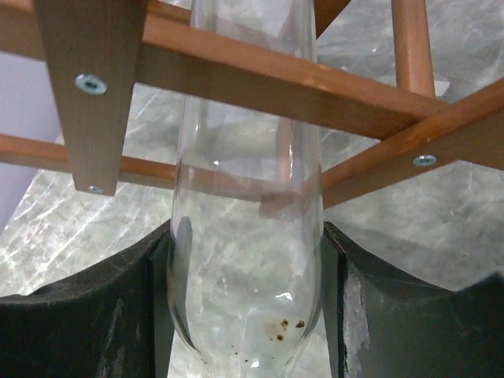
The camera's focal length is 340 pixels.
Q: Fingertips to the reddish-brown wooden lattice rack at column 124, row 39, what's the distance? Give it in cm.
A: My estimate: 9 cm.
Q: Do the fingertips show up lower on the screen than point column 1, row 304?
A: No.
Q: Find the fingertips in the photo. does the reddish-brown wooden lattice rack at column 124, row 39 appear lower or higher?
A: The reddish-brown wooden lattice rack at column 124, row 39 is higher in the photo.
